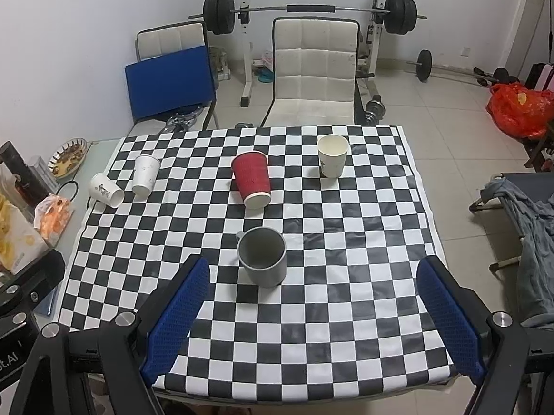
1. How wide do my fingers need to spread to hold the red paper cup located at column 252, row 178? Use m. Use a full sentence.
The width across the red paper cup located at column 252, row 178 works out to 0.075 meters.
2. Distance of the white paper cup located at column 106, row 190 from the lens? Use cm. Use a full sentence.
Measured from the camera, the white paper cup located at column 106, row 190 is 59.1 centimeters away.
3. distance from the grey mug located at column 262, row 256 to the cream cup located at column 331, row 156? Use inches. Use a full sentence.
The grey mug located at column 262, row 256 and the cream cup located at column 331, row 156 are 10.3 inches apart.
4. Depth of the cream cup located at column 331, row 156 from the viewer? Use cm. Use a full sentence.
The estimated depth of the cream cup located at column 331, row 156 from the camera is 64.0 centimeters.
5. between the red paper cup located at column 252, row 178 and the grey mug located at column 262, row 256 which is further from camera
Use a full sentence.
Of the red paper cup located at column 252, row 178 and the grey mug located at column 262, row 256, the one sitting further away is the red paper cup.
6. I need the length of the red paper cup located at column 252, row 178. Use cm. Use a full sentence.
The true length of the red paper cup located at column 252, row 178, not its pixel size, is 13.9 centimeters.
